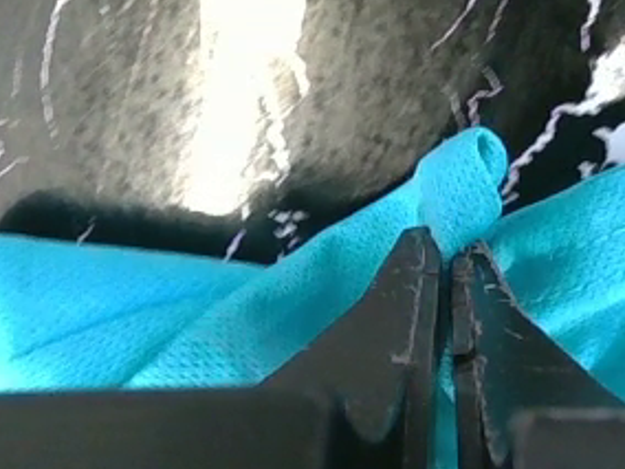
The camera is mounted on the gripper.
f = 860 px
**Question:** Give me the range from the camera to the teal cloth seen at (463, 181). (in centimeters) Roughly is fine. Format: JSON
**Answer:** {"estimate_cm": 14}

**Question:** depth check: point (304, 373) beyond point (588, 322)? Format: JSON
**Answer:** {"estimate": false}

**Question:** i need the depth for point (102, 95)
(in centimeters) Roughly is fine. Format: JSON
**Answer:** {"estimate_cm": 16}

